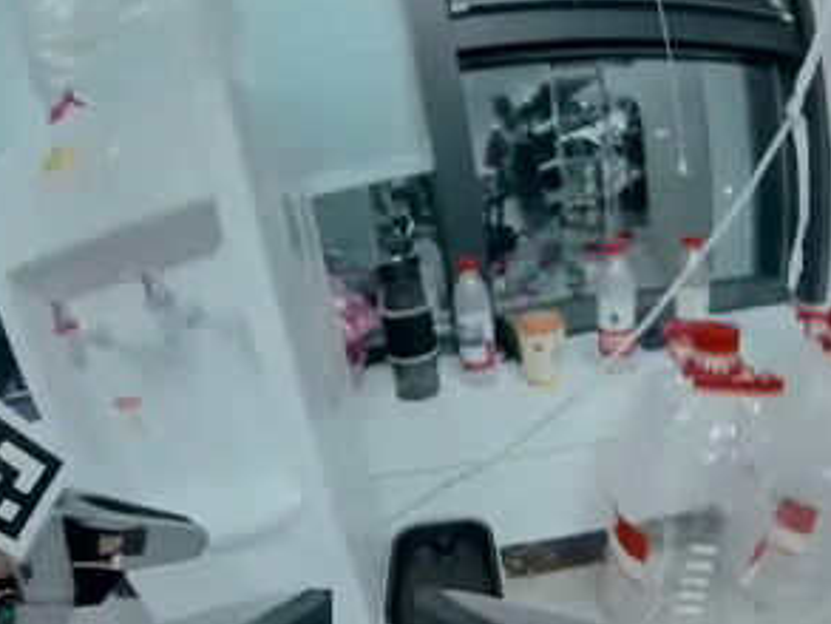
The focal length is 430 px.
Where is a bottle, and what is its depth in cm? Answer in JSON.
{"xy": [477, 347], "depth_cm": 74.3}
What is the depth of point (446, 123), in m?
0.75
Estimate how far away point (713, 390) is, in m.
0.42
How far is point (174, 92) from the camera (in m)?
0.28
